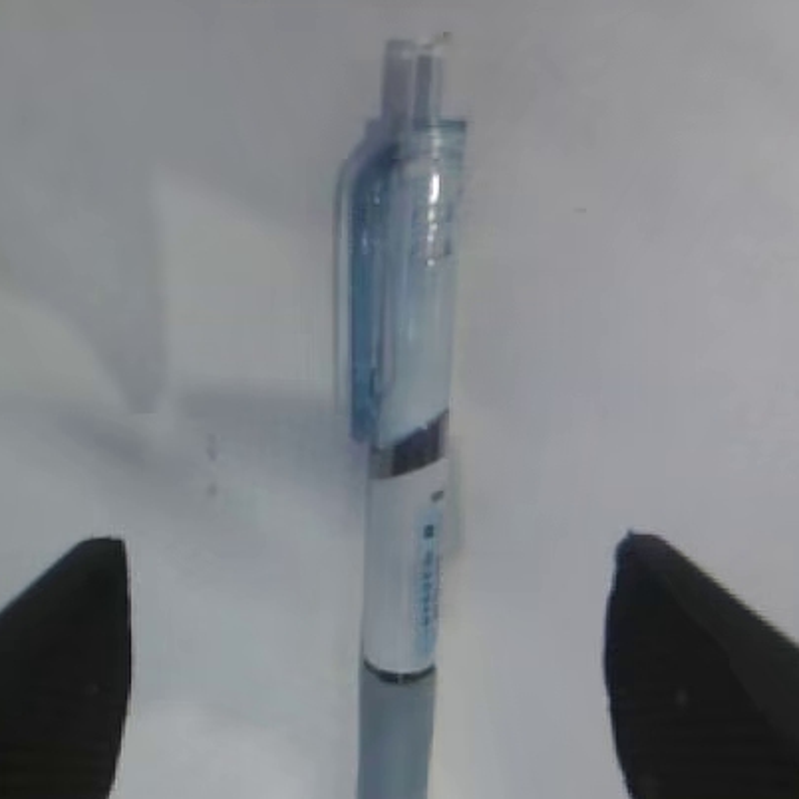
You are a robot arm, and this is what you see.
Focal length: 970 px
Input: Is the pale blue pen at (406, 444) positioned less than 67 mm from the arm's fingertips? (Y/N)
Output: Y.
